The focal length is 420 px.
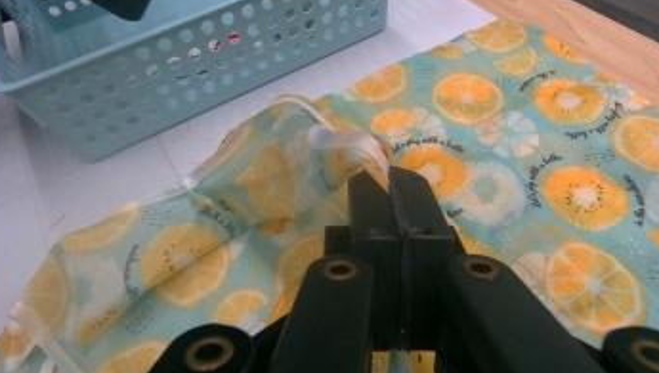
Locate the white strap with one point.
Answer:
(325, 132)

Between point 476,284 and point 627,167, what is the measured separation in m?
0.25

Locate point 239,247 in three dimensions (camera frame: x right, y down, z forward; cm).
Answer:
(-5.5, 3.7, 25.7)

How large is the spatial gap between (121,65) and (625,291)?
321 mm

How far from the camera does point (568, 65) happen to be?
0.31 meters

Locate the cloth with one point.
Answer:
[434,171]

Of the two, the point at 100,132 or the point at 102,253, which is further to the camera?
the point at 100,132

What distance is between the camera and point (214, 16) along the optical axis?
0.27 metres

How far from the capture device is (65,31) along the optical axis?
414mm

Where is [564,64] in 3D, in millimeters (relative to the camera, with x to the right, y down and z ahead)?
(180, -94, 308)

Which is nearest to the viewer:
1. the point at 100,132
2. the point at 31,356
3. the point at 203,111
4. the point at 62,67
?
the point at 31,356

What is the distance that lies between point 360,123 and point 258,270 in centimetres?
12.6

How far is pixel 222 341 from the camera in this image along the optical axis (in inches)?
2.32

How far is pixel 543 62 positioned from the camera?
0.31 meters

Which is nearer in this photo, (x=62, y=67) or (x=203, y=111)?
(x=62, y=67)

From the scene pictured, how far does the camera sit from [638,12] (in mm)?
1297

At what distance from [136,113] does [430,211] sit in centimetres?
26.8

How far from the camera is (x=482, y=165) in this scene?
0.27m

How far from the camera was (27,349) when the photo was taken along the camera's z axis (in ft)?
0.74
